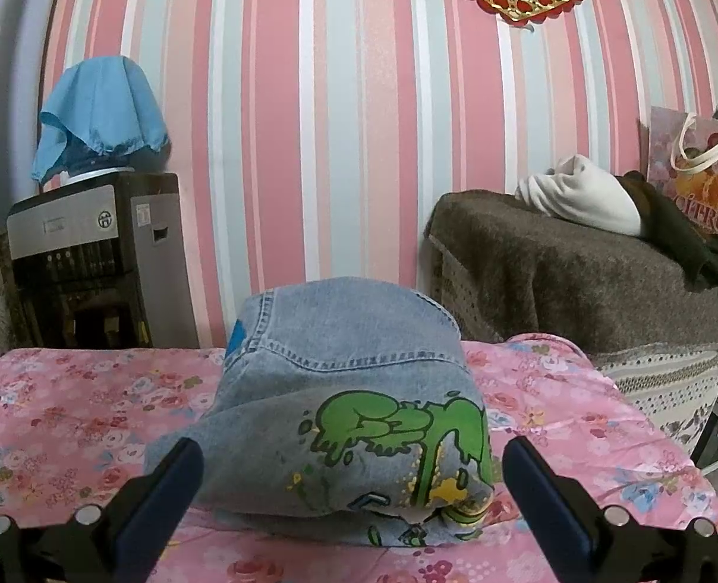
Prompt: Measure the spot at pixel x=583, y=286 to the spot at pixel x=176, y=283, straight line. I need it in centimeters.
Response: 88.7 cm

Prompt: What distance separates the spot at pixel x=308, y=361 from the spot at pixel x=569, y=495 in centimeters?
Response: 25.0 cm

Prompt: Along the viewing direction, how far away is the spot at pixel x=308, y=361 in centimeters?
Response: 29.9 cm

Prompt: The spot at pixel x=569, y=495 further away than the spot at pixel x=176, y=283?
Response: no

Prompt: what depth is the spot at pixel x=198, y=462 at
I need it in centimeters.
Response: 9.3 cm

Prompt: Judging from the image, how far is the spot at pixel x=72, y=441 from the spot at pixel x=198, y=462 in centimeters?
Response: 33.4 cm

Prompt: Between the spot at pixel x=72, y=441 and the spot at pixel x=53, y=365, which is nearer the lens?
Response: the spot at pixel x=72, y=441

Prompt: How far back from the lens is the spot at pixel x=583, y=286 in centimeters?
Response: 46.2 cm

